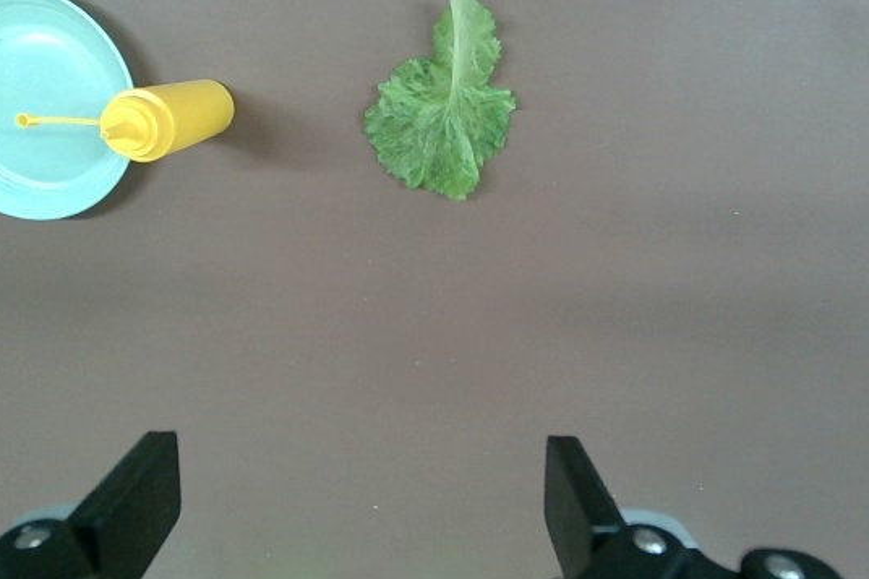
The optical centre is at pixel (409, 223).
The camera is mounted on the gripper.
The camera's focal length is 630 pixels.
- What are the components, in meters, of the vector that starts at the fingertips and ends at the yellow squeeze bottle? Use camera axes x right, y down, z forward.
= [-0.153, -0.125, 0.238]
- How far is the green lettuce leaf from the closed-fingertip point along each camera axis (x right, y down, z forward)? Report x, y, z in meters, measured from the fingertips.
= [0.036, -0.144, 0.361]
